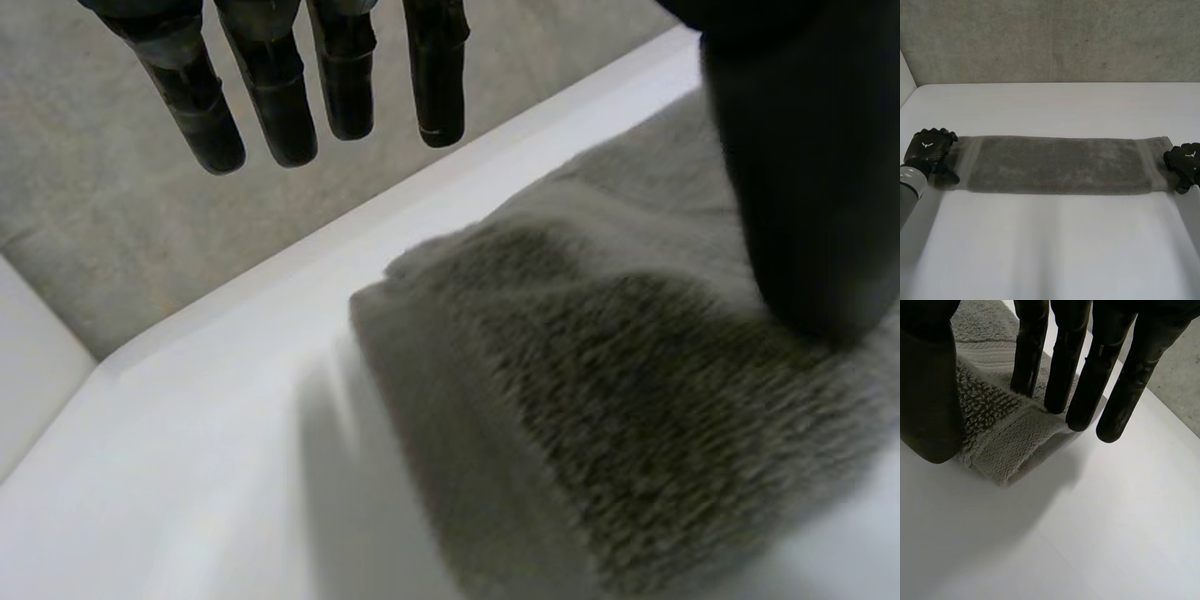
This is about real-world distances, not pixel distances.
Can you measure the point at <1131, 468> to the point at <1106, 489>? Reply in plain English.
About 5 cm.

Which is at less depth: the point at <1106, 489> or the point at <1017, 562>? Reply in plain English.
It looks like the point at <1017, 562> is nearer.

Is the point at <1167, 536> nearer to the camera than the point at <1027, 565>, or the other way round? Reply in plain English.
Pretty sure it's the point at <1027, 565>.

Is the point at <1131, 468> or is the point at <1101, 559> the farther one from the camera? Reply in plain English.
the point at <1131, 468>

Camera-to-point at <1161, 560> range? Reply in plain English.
20 cm or so.

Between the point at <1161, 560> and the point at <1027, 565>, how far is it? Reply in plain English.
Just about 12 cm.

